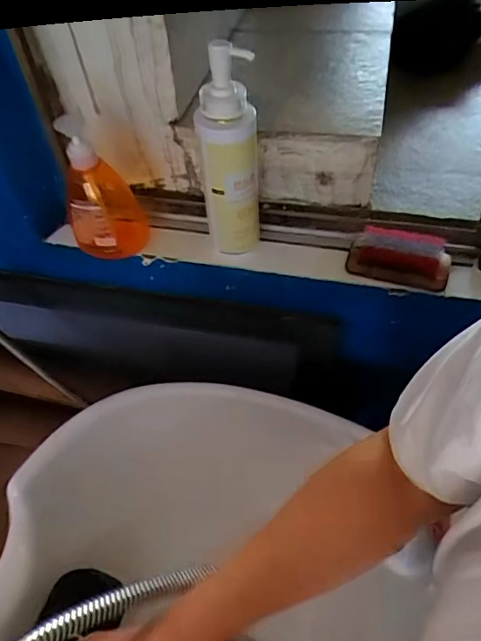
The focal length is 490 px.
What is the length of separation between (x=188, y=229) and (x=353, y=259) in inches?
8.95

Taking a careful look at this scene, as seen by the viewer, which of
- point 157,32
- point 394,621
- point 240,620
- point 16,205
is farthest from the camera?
point 16,205

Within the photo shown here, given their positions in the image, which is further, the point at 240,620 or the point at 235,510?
the point at 235,510

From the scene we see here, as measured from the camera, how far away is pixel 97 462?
2.050 ft

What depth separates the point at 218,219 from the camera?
1.814ft

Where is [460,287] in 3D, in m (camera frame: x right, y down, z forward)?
(0.256, -0.038, 0.568)

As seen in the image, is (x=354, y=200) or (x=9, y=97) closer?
(x=9, y=97)

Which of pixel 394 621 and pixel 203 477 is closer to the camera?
pixel 394 621

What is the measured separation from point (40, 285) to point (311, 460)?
0.466m

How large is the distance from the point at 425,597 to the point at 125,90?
2.164 feet

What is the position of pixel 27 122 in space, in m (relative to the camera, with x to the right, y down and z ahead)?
(-0.251, -0.234, 0.576)

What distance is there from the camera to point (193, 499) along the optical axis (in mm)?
657

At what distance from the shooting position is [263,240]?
635 mm

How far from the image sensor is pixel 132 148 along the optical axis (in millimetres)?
655

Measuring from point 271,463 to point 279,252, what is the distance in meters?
0.280

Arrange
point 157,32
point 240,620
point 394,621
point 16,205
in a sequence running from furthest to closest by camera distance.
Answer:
point 16,205, point 157,32, point 394,621, point 240,620

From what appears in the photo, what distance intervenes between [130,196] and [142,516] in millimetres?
416

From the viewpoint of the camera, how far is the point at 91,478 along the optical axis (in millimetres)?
623

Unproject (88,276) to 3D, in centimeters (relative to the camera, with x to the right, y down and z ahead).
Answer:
(-21.4, -6.2, 68.7)

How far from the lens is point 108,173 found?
58.4 centimetres

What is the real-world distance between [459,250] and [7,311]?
0.662 m

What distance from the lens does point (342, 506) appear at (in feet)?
1.132

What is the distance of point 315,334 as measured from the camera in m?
0.647
